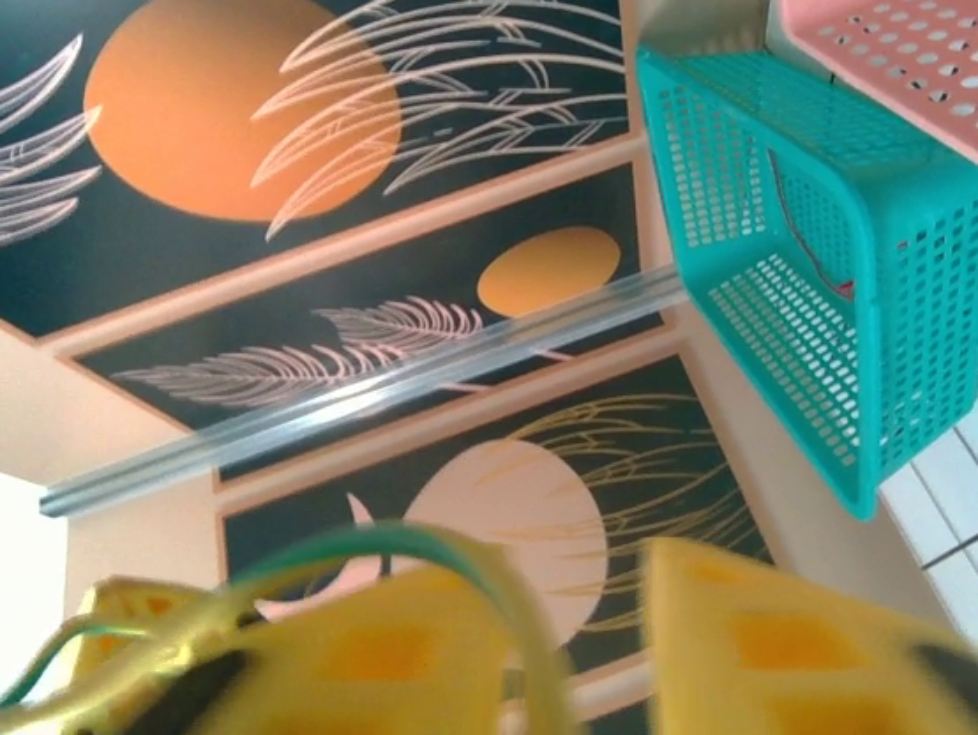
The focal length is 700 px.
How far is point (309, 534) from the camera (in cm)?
84.4
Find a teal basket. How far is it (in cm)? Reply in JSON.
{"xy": [830, 227], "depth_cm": 58.7}
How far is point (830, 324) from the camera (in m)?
0.595
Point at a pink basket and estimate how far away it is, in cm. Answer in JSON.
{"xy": [971, 6], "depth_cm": 33.2}
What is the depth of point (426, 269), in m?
0.768
